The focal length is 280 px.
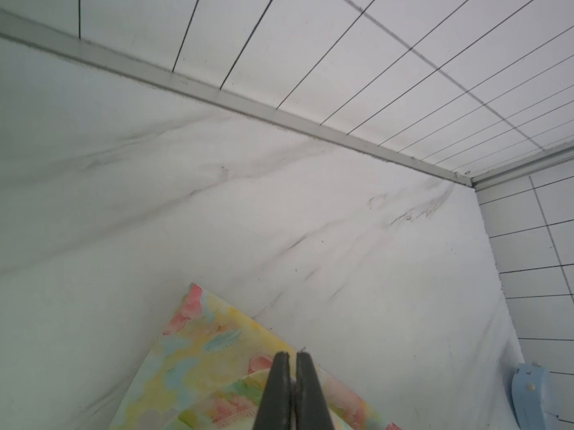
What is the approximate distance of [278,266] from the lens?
26.7cm

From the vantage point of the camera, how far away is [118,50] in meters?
0.255

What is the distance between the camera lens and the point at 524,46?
1.019ft

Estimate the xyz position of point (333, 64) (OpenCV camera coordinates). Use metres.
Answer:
(0.053, -0.159, 0.309)

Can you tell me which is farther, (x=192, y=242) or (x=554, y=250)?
(x=554, y=250)

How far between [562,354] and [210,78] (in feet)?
2.538

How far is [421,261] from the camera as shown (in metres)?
0.411

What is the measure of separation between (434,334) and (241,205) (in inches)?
12.47

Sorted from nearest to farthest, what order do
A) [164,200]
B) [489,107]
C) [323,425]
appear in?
[323,425]
[164,200]
[489,107]

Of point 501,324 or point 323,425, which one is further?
point 501,324

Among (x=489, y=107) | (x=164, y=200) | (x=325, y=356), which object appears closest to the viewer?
(x=164, y=200)

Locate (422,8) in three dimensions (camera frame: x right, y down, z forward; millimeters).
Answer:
(130, -185, 261)

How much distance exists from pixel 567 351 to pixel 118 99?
81.8 cm

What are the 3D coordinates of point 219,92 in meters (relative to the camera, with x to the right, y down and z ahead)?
(-0.069, -0.118, 0.283)

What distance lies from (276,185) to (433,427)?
12.90 inches

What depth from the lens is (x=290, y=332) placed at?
25.8cm

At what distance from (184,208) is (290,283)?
11.8 cm

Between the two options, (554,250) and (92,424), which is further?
(554,250)

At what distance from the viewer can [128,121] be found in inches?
8.79

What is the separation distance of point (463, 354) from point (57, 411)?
1.552 ft

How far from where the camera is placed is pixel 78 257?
0.606 ft

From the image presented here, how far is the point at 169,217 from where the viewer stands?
222 millimetres

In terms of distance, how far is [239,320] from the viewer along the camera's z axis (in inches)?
8.89
